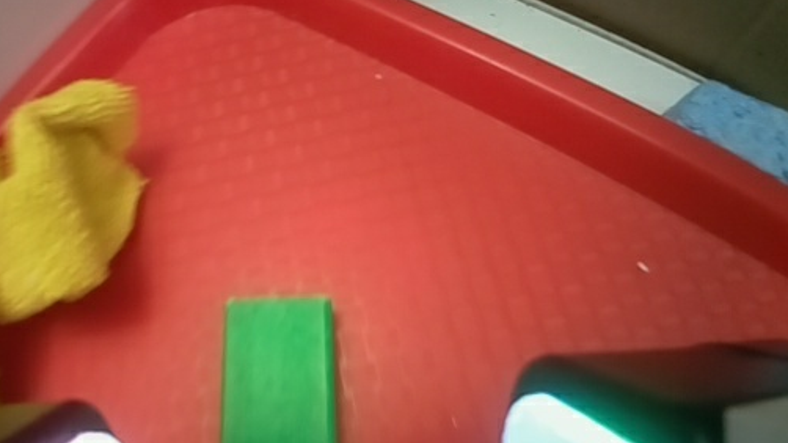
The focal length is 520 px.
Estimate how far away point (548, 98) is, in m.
0.163
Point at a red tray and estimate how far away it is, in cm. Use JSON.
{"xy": [492, 214], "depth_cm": 16.5}
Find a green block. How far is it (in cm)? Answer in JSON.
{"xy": [278, 402], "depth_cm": 13.5}
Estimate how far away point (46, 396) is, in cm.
15.6
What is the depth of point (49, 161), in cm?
12.6
